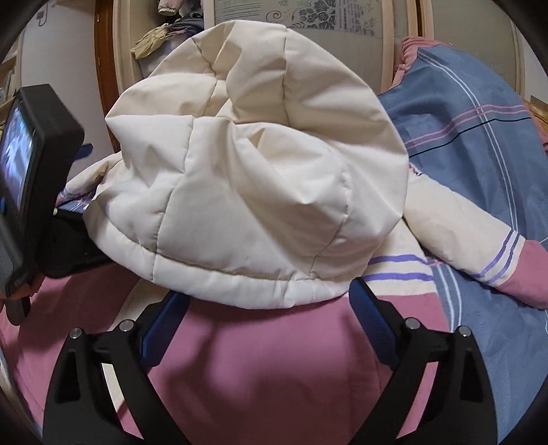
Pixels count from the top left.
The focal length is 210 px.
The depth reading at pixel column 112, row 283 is 16.3 cm.
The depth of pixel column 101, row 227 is 9.3 cm.
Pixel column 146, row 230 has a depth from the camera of 8.7 cm.
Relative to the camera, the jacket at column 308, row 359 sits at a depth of 12.1 cm.
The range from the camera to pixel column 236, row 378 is 11.1 cm.
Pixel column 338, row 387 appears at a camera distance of 10.2 cm.
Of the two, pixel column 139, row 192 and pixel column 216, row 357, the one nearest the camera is pixel column 139, row 192.
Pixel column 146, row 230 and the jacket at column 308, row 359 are 12.8 cm apart.
